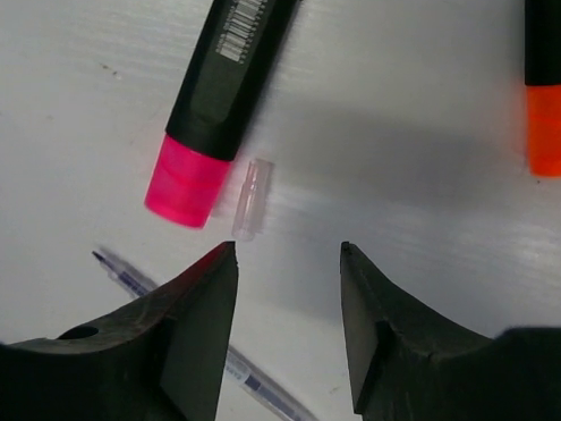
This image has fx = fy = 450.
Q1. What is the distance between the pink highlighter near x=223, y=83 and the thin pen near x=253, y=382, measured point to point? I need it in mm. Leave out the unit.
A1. 147

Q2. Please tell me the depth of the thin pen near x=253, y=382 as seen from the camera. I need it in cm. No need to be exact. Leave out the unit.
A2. 22

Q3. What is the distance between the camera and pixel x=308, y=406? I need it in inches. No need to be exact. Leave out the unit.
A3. 9

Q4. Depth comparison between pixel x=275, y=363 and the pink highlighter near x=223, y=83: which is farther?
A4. pixel x=275, y=363

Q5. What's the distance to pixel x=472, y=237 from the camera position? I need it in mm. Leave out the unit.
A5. 174

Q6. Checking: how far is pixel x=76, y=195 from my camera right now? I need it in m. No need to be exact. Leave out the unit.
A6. 0.20

